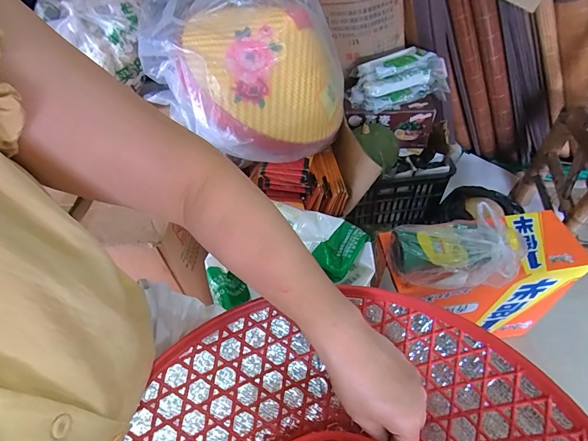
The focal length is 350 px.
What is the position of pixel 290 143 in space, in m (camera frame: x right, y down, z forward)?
(-0.007, -0.169, 0.773)

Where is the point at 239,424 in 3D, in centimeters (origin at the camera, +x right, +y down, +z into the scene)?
(-5.4, 20.3, 34.9)

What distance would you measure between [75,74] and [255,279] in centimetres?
19.7

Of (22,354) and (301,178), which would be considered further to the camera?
(301,178)

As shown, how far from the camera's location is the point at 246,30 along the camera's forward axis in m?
0.730

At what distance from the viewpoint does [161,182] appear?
28.5 cm

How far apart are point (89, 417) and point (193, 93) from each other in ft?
2.032

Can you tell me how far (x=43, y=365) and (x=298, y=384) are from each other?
0.232 metres

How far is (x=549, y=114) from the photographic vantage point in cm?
126.5

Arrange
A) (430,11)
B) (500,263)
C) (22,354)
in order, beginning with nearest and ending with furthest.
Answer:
(22,354)
(500,263)
(430,11)

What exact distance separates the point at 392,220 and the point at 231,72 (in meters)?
0.689

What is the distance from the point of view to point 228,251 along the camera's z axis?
319 mm

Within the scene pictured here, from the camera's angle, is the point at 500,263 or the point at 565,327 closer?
the point at 500,263

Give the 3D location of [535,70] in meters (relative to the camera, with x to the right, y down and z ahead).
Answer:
(0.814, -0.505, 1.166)

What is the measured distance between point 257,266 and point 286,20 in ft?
2.037

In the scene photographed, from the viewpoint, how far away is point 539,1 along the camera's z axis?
982mm

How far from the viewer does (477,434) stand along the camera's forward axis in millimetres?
302

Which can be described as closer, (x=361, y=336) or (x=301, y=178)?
(x=361, y=336)

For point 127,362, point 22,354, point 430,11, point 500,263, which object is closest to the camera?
point 22,354

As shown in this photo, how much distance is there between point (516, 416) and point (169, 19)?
2.791 ft

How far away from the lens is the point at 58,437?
214mm

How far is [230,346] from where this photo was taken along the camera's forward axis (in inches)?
14.32

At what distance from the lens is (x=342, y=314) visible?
0.957 ft
